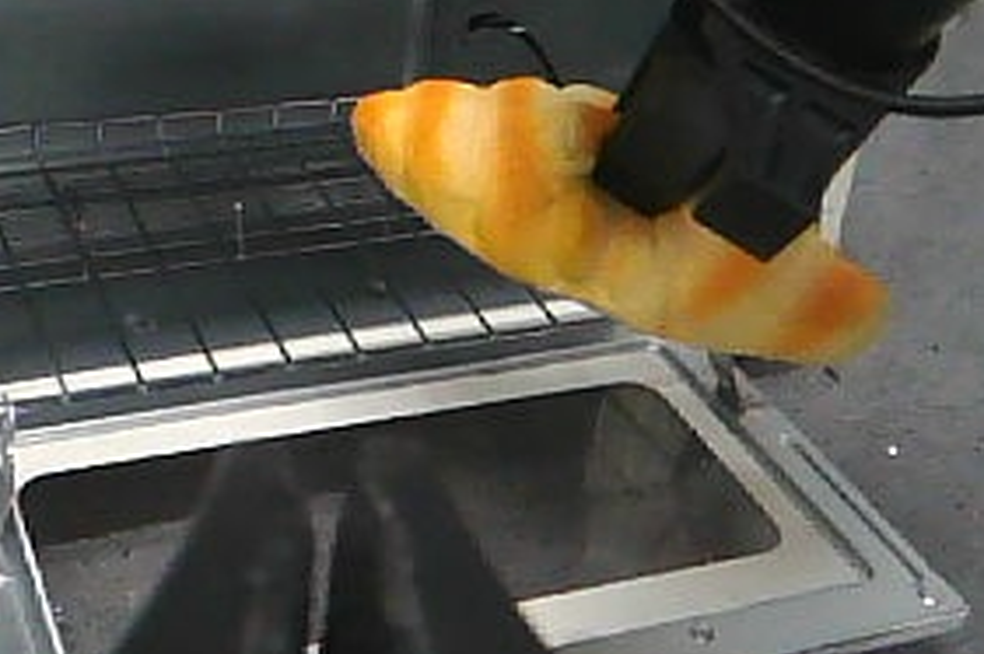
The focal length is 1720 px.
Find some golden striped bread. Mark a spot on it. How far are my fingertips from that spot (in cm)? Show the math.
Where the fingertips would meet: pixel (325, 567), depth ~ 11.6 cm
Golden striped bread: pixel (495, 162), depth ~ 45.1 cm
Forward = object depth - fingertip depth = 45.1 - 11.6 = 33.5 cm
Right of the fingertips ~ 4.3 cm
Down from the fingertips ~ -1.1 cm
Distance = sqrt(forward**2 + right**2 + down**2) = sqrt(33.5**2 + 4.3**2 + (-1.1)**2) = 33.8 cm
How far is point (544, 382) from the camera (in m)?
0.589
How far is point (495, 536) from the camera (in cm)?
52.8
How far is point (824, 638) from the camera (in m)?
0.484
